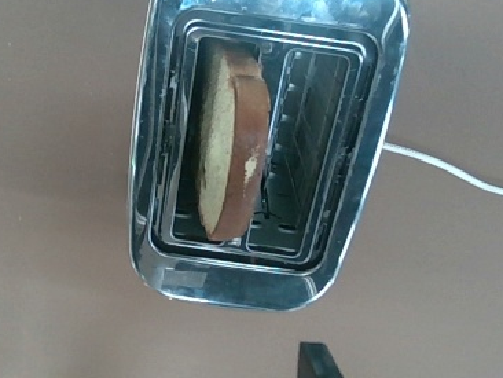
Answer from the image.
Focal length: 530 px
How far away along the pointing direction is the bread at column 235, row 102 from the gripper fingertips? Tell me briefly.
About 12.6 cm.
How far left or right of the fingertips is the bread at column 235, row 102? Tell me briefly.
Best guess: 4.0 cm to the right.
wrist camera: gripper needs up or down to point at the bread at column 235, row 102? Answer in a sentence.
It has to go up to point at the bread at column 235, row 102.
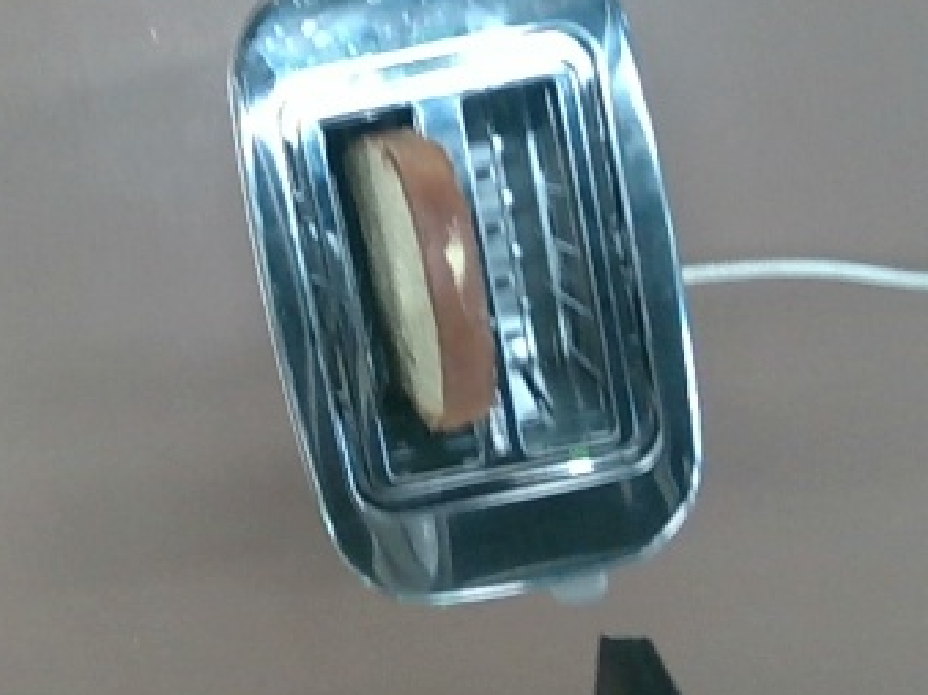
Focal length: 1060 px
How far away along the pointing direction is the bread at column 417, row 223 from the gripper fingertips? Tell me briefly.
About 18.8 cm.
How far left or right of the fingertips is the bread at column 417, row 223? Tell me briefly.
Best guess: 2.9 cm to the right.
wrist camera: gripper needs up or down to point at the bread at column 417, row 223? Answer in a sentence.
It has to go up to point at the bread at column 417, row 223.
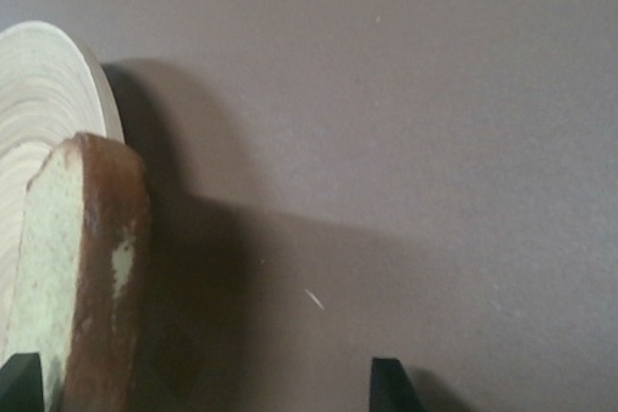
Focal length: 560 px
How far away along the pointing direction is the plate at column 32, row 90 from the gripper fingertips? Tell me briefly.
About 15.4 cm.
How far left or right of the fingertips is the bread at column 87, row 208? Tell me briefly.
Best guess: 3.3 cm to the left.
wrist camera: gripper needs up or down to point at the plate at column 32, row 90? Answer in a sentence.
It has to go up to point at the plate at column 32, row 90.
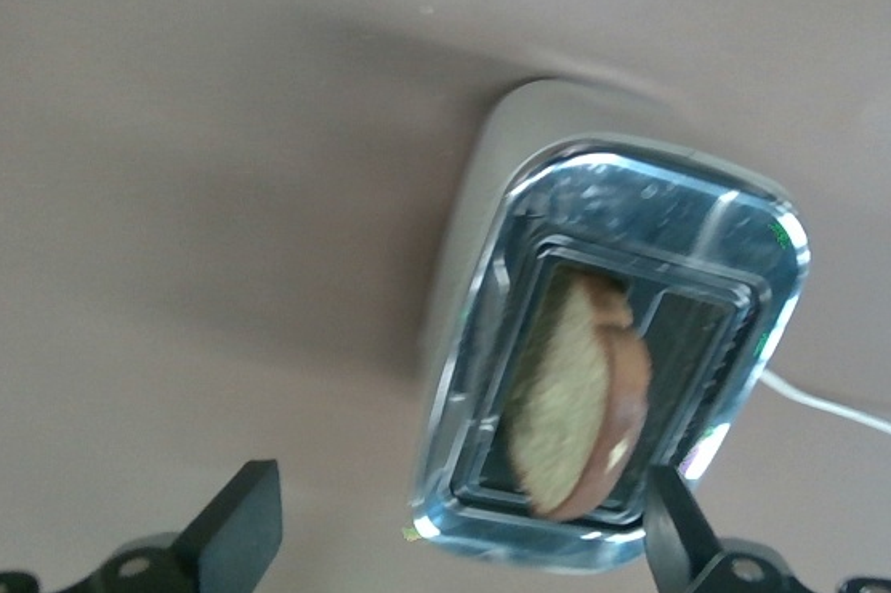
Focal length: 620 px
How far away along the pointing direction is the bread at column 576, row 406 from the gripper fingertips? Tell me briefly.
About 10.1 cm.
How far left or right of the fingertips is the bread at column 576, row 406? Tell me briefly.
Best guess: 4.0 cm to the right.
